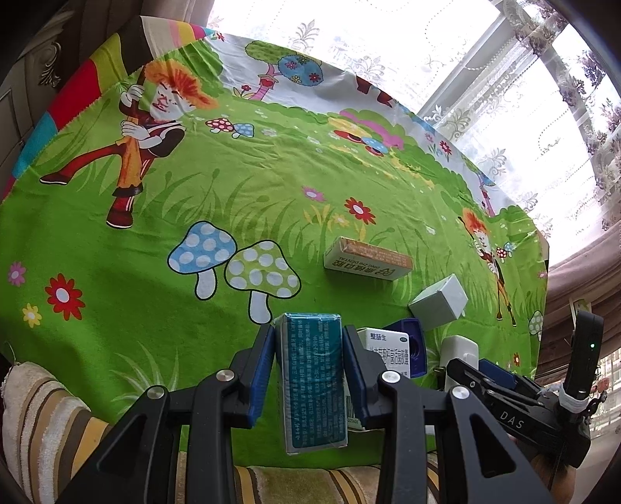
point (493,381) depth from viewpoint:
129 millimetres.
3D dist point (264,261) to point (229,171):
106 millimetres.
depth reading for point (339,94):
396 millimetres.
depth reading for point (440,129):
477 millimetres.
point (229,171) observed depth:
215 millimetres.
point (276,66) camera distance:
346 millimetres.
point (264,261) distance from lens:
185 millimetres.
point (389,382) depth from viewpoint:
70 millimetres.
